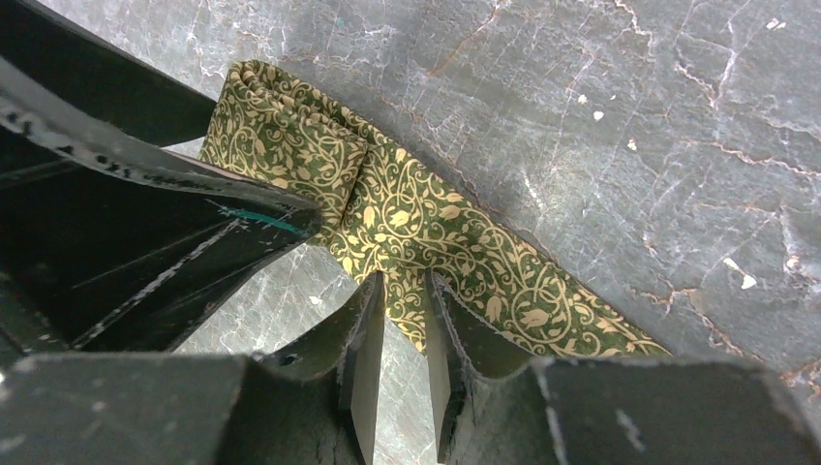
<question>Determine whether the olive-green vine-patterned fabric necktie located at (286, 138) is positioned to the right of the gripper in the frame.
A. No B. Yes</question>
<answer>A</answer>
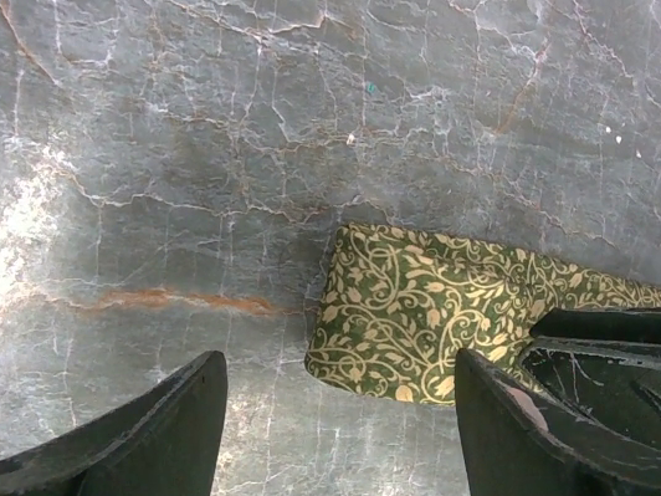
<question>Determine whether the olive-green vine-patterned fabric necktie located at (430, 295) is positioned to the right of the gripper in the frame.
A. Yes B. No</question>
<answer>A</answer>
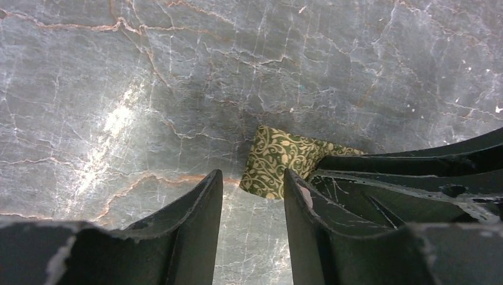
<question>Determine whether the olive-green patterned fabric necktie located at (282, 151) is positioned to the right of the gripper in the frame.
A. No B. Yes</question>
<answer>B</answer>
